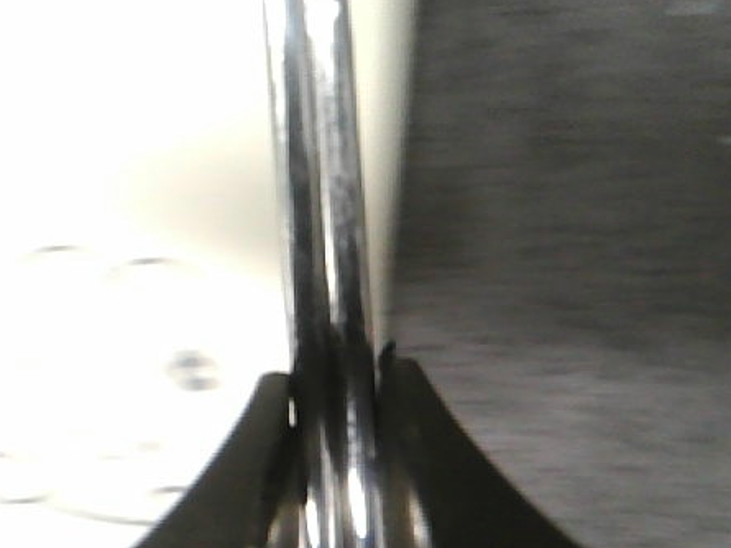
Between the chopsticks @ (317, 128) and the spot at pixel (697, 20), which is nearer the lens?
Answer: chopsticks @ (317, 128)
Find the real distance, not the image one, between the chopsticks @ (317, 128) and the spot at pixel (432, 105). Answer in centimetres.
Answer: 9.1
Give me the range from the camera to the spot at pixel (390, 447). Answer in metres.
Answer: 0.100
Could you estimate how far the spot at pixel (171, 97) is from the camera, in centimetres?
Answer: 18.1
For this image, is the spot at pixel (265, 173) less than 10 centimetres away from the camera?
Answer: no
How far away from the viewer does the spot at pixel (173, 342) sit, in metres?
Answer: 0.196
